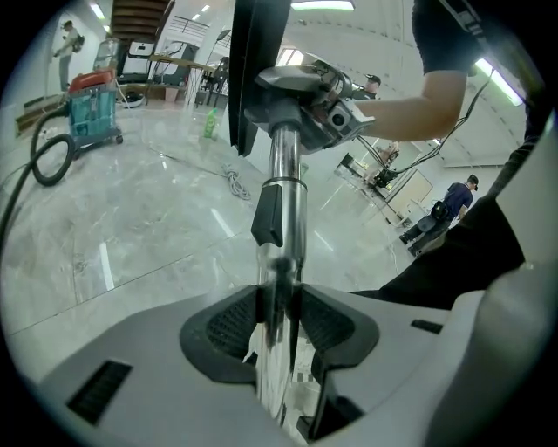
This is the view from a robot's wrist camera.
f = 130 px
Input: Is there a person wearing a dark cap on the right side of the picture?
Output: Yes, a person in a dark cap is visible on the right side.
Input: How far from the camera would you say the green bottle at [210, 122] is? Tell me briefly.
Output: Depth: 84.9 centimeters.
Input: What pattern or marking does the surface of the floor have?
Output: Marble-like veining
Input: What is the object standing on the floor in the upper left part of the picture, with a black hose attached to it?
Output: It is a teal vacuum cleaner with a red top.
Input: How much more distant than the point at [315, 132] is the point at [180, 169]? Tell me briefly.
Output: The point at [180, 169] is 35.5 centimeters farther back.
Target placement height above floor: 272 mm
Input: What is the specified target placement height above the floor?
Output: 272 mm
